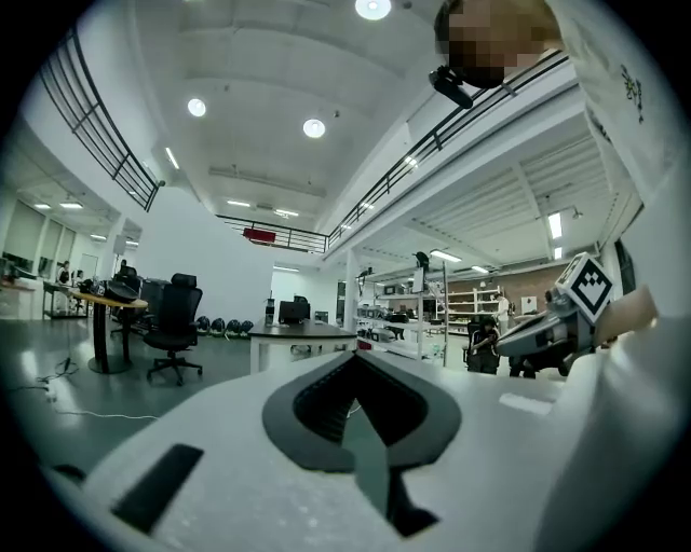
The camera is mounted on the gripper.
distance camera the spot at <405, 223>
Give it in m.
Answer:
That's 2.530 metres.
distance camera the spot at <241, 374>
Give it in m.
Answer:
That's 1.526 metres.
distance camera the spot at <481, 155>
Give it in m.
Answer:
That's 1.169 metres.
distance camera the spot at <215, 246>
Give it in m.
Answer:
That's 3.095 metres.
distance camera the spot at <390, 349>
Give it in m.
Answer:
That's 2.113 metres.
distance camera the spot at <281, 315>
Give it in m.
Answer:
That's 1.619 metres.
